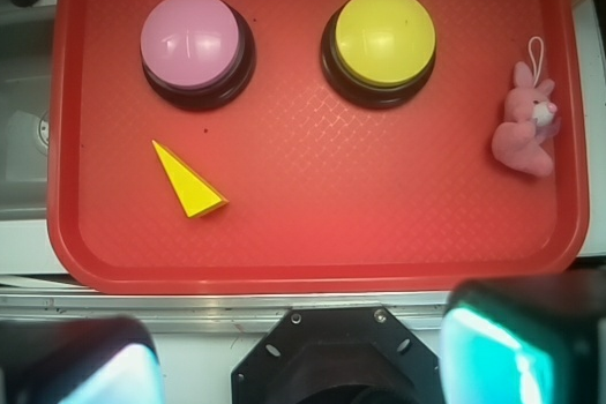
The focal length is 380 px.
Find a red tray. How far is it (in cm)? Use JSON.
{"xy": [322, 257], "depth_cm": 29.7}
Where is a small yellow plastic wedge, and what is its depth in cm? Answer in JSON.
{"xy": [189, 182], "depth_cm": 28.5}
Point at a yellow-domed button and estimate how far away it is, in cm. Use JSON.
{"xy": [386, 36], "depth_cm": 26.9}
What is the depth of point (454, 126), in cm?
30.4
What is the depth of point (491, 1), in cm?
31.0
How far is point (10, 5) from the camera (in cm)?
31.4
